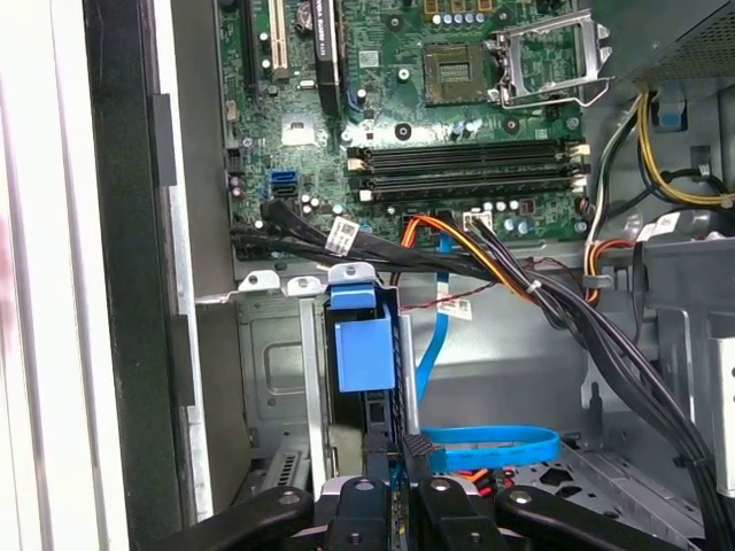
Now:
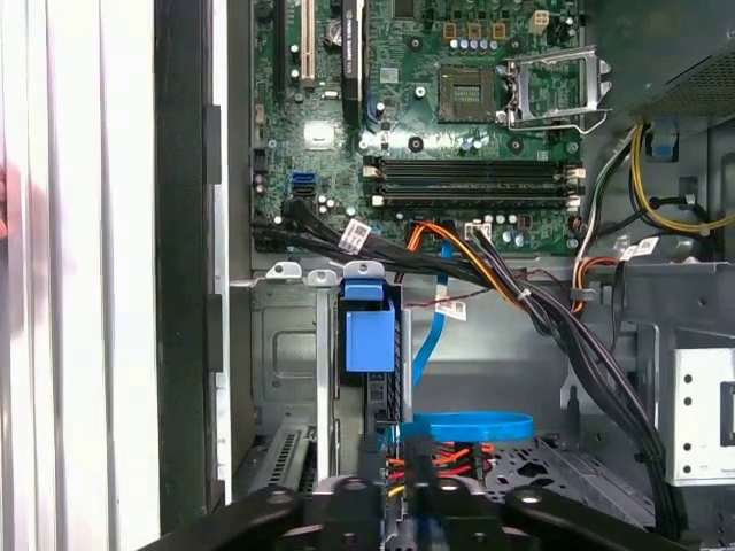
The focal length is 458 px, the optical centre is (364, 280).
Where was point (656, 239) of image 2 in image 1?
[676, 215]
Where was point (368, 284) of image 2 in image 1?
[357, 289]
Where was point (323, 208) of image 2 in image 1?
[307, 208]
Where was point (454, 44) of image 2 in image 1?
[437, 19]
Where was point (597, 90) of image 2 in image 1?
[597, 57]
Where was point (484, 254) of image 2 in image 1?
[486, 245]
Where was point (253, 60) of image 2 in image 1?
[220, 52]
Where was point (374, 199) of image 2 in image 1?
[362, 194]
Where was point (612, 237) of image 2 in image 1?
[623, 217]
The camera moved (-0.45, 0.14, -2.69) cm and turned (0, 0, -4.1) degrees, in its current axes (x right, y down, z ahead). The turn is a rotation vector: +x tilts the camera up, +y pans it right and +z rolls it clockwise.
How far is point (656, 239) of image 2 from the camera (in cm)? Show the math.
Match in image 1: (676, 215)
Lens distortion: small
Corrected for the turn = (676, 215) rotated by (0, 0, 4.1) degrees = (680, 237)
Shift in x = 680 - 656 = 24 px
Pixels from centre = 680 - 364 = 316 px
Depth = (focal length * move right - pixels from centre * move ahead) / shift = (458 * (-0.45) - 316 * (-2.69)) / 24 = (-206.1 - (-850.04)) / 24 = 643.94 / 24 = 26.8 cm
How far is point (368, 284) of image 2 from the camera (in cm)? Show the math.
Match in image 1: (357, 289)
Lens distortion: small
Corrected for the turn = (357, 289) rotated by (0, 0, 4.1) degrees = (356, 288)
Shift in x = 356 - 368 = -12 px
Pixels from centre = 356 - 364 = -8 px
Depth = (focal length * move right - pixels from centre * move ahead) / shift = (458 * (-0.45) - (-8) * (-2.69)) / (-12) = (-206.1 - 21.52) / (-12) = -227.62 / (-12) = 19.0 cm
